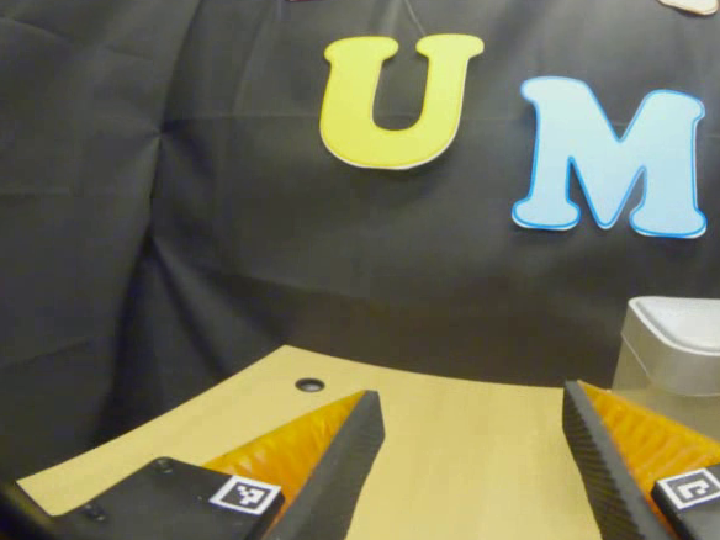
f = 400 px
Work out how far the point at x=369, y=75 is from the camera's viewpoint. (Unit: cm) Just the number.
78.4
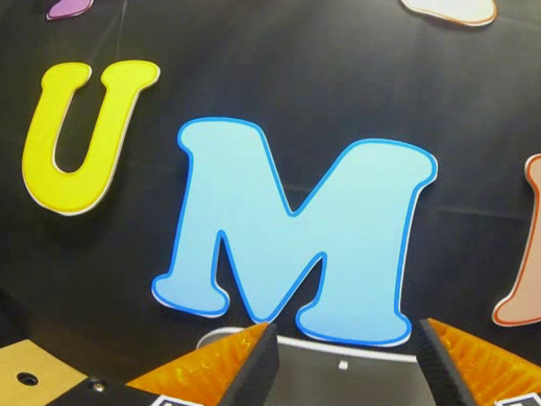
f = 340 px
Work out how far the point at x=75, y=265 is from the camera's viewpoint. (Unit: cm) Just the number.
50.0
